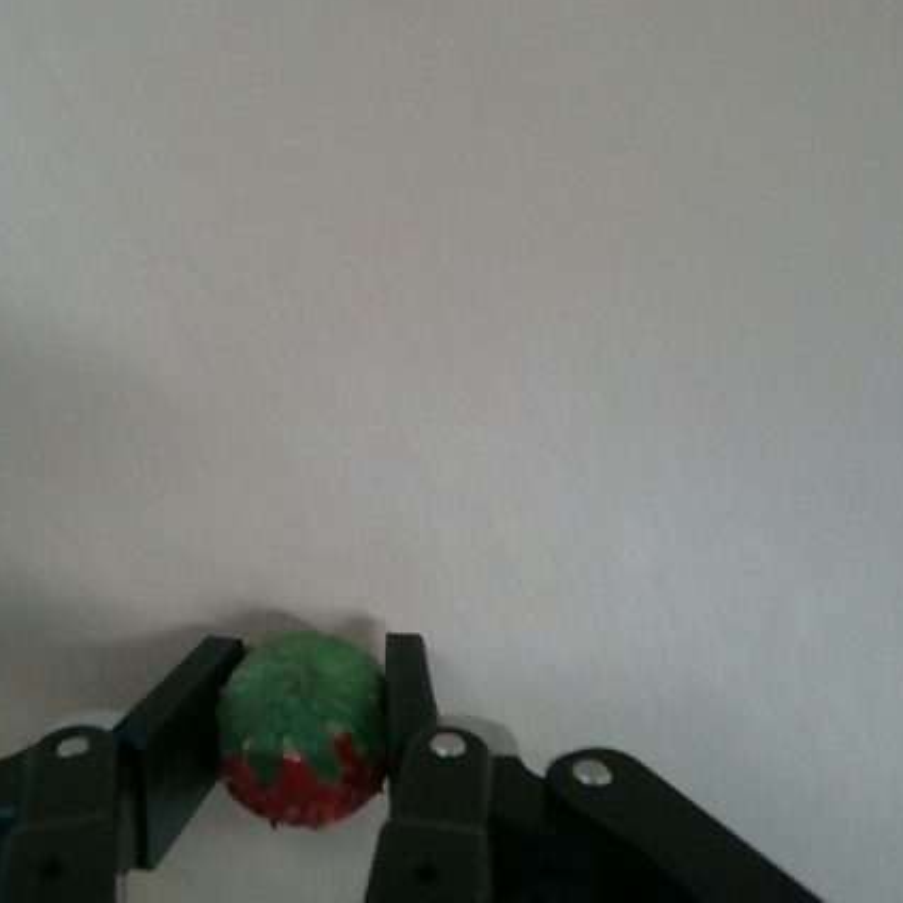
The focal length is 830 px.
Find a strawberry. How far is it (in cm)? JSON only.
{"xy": [301, 706], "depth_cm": 13.0}
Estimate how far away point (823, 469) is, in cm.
18.2
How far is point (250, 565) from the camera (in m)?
0.16
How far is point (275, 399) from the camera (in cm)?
16.1
